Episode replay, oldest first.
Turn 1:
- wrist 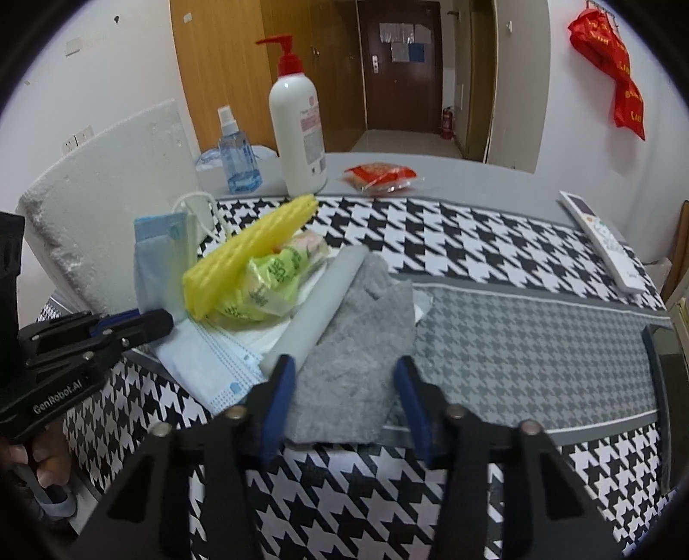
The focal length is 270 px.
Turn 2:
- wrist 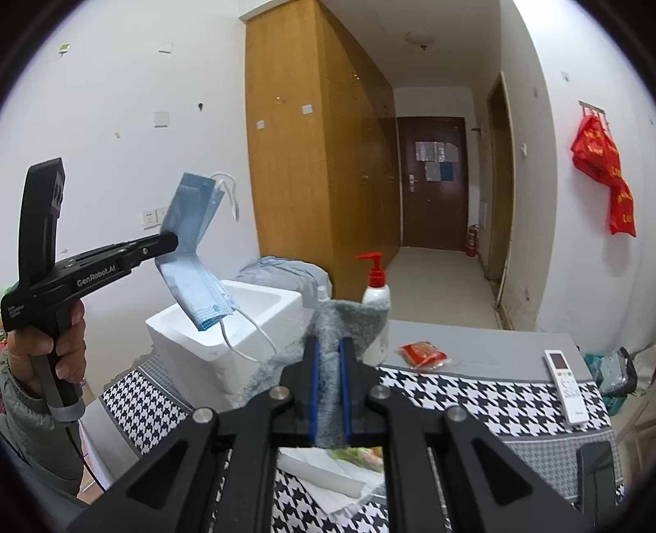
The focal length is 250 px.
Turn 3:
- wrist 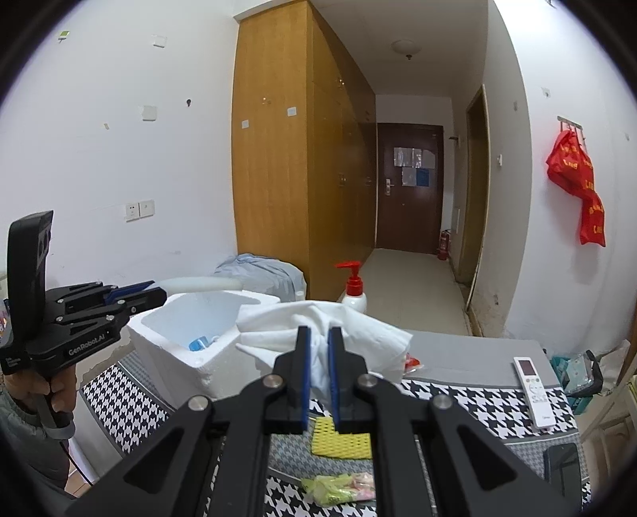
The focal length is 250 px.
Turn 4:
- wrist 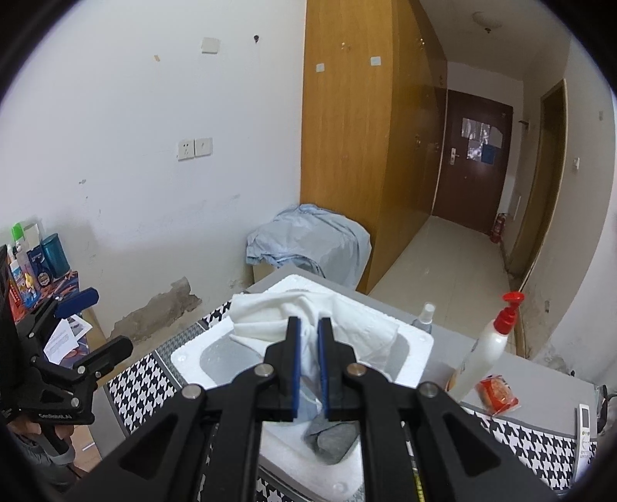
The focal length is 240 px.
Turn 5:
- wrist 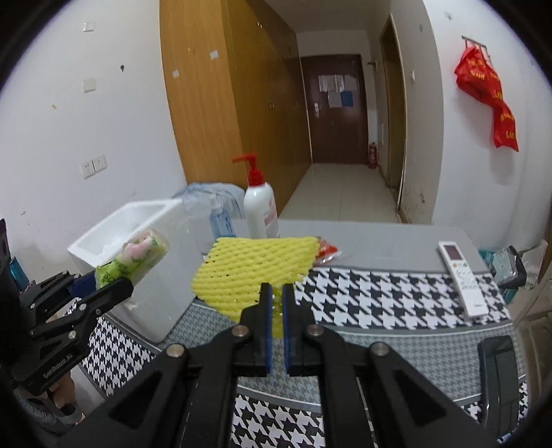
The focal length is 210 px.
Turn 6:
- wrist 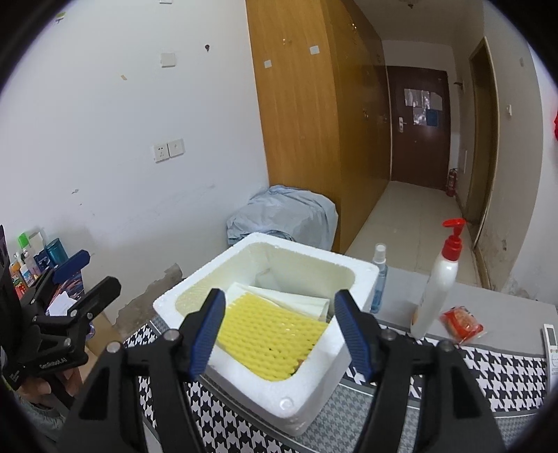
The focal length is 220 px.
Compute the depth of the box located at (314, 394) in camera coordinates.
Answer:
Estimated at 4.5 inches.
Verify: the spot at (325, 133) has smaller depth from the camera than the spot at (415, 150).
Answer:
Yes.
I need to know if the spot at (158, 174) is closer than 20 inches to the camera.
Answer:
No.
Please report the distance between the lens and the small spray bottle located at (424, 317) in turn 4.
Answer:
It's roughly 11.5 inches from the lens.
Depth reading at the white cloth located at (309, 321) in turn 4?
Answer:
The depth is 5.1 inches.
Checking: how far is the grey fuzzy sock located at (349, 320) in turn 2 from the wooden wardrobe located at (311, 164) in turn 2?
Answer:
They're about 56.9 inches apart.
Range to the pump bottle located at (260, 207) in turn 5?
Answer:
Looks like 13.3 inches.
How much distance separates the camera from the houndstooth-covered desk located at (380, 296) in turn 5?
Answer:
It's 11.4 inches away.
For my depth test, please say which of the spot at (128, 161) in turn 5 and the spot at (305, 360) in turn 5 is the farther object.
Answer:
The spot at (128, 161) in turn 5 is farther.
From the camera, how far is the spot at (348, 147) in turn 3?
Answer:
The spot at (348, 147) in turn 3 sits about 81.1 inches away.
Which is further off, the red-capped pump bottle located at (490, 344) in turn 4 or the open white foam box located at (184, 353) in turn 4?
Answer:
The farther one is the red-capped pump bottle.
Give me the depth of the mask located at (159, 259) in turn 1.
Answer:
Its depth is about 5.1 inches.
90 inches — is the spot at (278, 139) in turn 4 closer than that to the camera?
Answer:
Yes.
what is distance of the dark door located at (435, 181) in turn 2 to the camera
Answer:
That's 128.0 inches.
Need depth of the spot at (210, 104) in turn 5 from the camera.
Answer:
Somewhere near 47.6 inches.
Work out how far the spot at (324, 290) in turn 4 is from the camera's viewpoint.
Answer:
It's 10.0 inches away.
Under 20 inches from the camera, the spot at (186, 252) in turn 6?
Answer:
No.
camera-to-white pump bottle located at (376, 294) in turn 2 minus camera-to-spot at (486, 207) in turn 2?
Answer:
Around -86.5 inches, I think.
